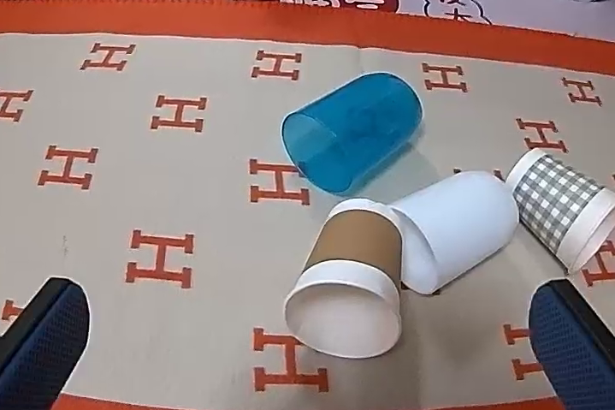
If the arm picks up the blue plastic cup at (340, 139) and sets it down on the white cup at (464, 217), is its sideways motion in the image rightward? Return JSON.
Answer: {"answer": "yes"}
Does the white cup at (464, 217) come after or before the image centre in a left-to-right scan? Return JSON.
Answer: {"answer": "after"}
